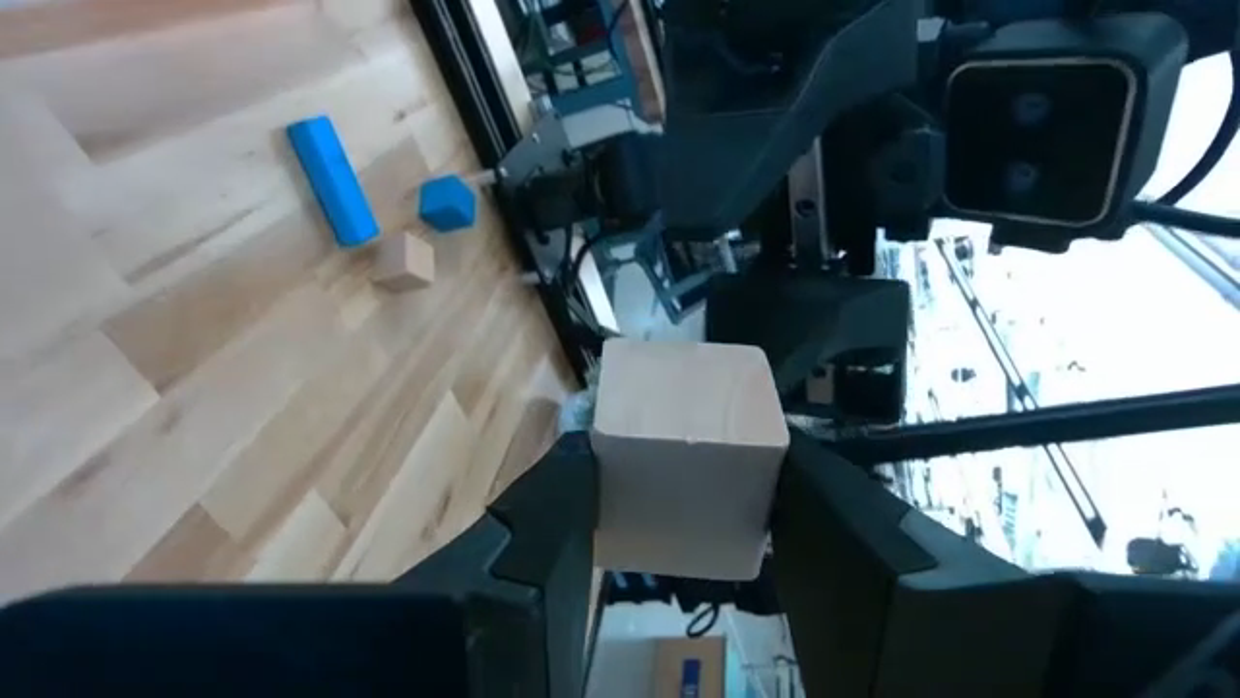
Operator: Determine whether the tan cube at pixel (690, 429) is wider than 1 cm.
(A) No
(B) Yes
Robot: (B)
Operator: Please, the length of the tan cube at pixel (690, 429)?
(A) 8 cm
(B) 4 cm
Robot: (B)
